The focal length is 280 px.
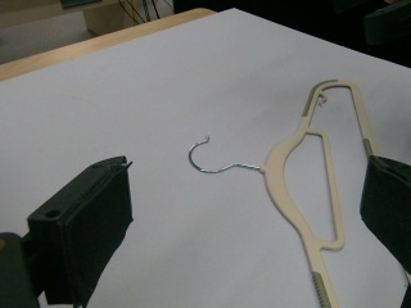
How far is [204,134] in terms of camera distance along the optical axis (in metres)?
0.325

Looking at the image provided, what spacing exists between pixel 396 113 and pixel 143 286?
37.4 centimetres

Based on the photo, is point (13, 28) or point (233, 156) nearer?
point (233, 156)

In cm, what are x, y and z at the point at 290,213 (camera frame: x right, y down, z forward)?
(7.7, 5.3, 24.6)

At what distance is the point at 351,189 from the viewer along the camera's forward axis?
0.270 meters

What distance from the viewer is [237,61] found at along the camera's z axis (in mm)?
458

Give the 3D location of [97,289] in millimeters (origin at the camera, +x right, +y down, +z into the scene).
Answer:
(-76, 97, 201)

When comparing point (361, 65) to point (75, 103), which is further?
point (361, 65)

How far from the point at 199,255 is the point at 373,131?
0.265 meters

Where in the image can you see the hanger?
(305,159)

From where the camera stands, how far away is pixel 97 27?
1882mm

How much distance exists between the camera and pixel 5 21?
1209mm

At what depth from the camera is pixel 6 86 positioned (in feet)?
1.240

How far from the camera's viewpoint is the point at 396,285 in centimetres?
20.4

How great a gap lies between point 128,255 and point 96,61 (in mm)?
332

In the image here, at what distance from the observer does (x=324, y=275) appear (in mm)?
206

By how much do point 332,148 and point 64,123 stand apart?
310 millimetres

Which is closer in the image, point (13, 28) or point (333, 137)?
point (333, 137)
